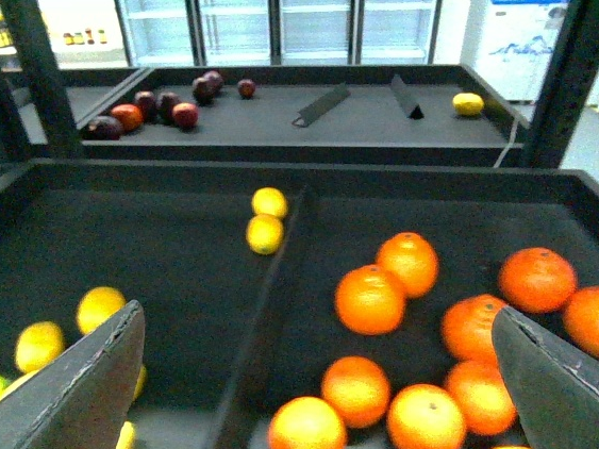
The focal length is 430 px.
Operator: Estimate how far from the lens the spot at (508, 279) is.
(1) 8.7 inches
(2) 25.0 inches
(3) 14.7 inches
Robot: (2)
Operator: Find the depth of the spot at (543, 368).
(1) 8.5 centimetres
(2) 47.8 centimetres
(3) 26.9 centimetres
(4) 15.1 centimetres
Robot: (1)
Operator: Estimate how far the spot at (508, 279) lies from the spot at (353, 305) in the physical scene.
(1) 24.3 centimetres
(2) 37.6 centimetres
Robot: (1)
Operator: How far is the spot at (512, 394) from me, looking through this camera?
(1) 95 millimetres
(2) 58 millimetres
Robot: (1)
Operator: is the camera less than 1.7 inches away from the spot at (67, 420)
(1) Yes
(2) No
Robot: (2)
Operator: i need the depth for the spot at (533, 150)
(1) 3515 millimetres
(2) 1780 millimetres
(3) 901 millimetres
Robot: (3)
